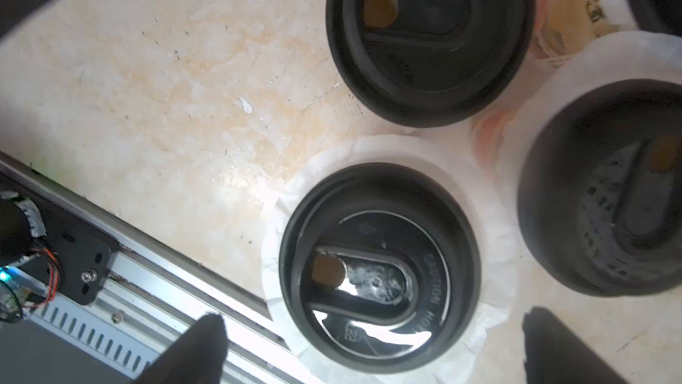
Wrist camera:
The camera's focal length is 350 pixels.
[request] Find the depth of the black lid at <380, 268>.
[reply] Roughly 5.7 inches
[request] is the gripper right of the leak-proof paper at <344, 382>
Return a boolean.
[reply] True
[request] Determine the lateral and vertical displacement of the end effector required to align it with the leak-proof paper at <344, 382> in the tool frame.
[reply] Left 0.5 inches, down 3.2 inches
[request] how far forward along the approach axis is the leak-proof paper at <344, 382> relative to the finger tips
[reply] Roughly 1.5 inches
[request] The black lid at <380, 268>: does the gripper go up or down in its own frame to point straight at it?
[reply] Down
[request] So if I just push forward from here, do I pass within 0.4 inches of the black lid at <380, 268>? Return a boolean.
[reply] False
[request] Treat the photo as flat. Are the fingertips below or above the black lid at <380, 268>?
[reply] Below
